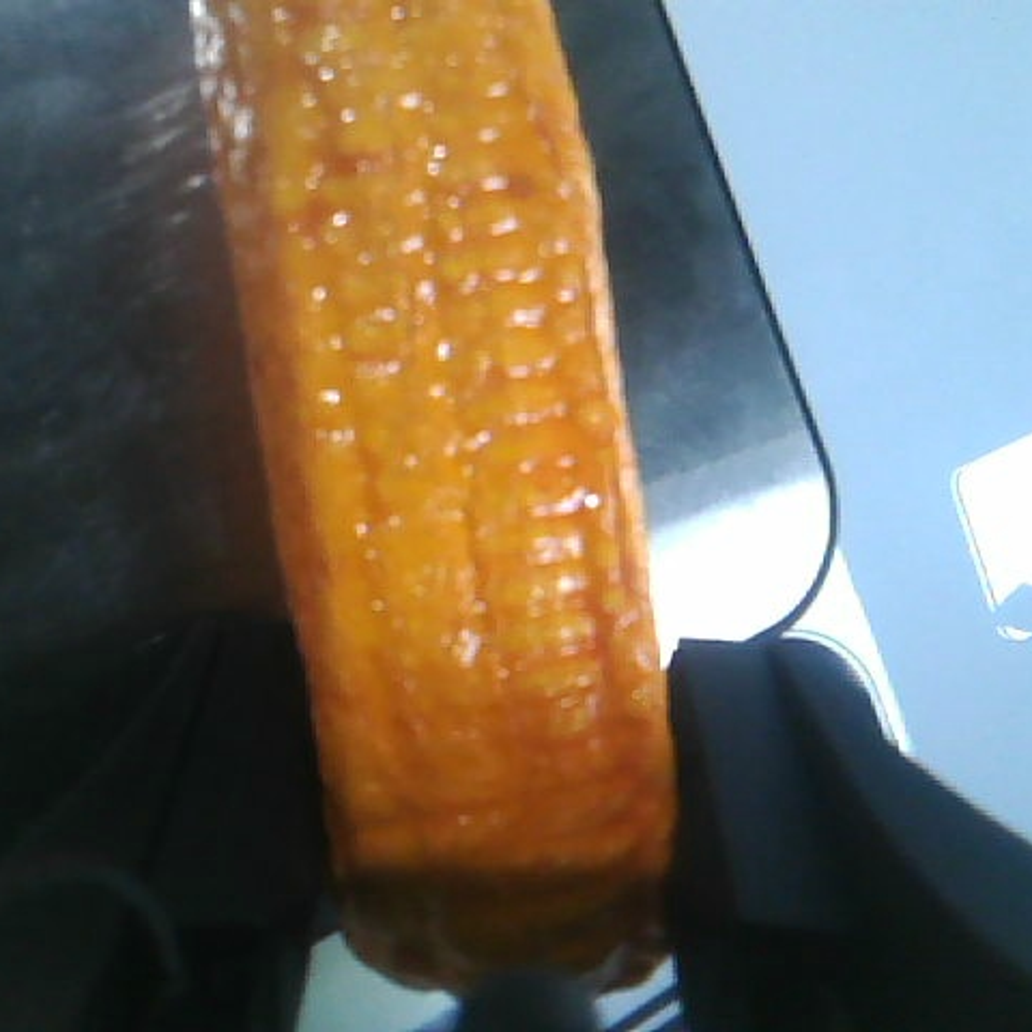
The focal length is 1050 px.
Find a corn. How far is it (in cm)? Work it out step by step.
Location: (409, 192)
Endpoints: (275, 515), (632, 457)
Size in pixels = sqrt((632 - 275)^2 + (515 - 457)^2) = 362 px
Physical size ≈ 3.3 cm
Depth = focal length * physical size / size in pixels = 1050 * 3.3 / 362 = 9.6 cm
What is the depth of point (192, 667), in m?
0.100
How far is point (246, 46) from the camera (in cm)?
9.4
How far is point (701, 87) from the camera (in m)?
0.214
